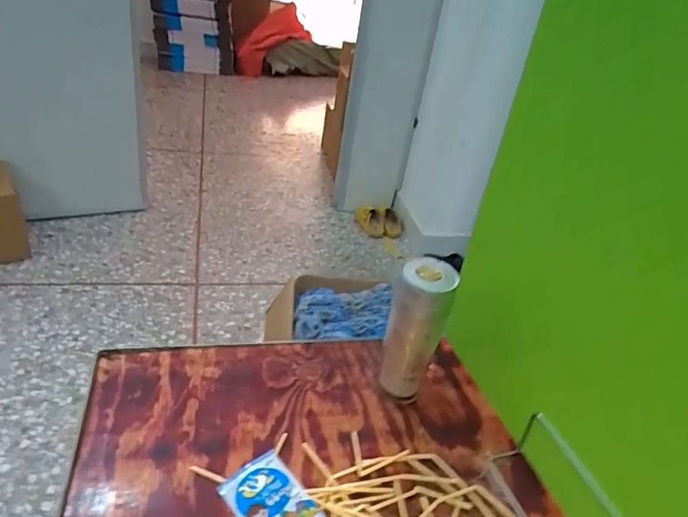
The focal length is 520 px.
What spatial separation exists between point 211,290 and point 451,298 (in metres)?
1.359

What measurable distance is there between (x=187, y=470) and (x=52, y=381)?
3.460 ft

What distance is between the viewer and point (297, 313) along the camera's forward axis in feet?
3.534

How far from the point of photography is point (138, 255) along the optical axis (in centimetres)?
188.8

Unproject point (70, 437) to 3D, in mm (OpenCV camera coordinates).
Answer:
(-661, 431, 1247)

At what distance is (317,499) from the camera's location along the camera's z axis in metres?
0.528

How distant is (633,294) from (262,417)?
56.1cm

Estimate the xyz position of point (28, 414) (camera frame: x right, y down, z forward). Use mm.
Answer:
(-792, 392, 1295)

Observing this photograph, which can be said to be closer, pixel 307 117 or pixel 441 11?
pixel 441 11

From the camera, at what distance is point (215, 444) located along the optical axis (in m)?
0.576

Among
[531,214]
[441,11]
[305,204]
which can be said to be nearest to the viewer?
[531,214]

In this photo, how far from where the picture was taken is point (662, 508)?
84.4cm

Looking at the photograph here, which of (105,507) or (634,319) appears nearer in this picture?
(105,507)

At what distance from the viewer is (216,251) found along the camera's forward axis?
201.5cm

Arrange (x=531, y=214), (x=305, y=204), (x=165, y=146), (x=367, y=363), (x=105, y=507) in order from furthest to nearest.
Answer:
(x=165, y=146) > (x=305, y=204) > (x=367, y=363) > (x=531, y=214) > (x=105, y=507)

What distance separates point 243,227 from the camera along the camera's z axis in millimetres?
2116

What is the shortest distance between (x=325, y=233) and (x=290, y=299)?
0.846 metres

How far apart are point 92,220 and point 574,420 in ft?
6.307

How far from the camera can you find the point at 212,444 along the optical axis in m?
0.576

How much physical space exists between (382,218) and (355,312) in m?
1.185

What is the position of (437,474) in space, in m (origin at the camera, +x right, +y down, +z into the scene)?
(0.105, 0.241, 0.578)

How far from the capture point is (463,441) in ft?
2.038
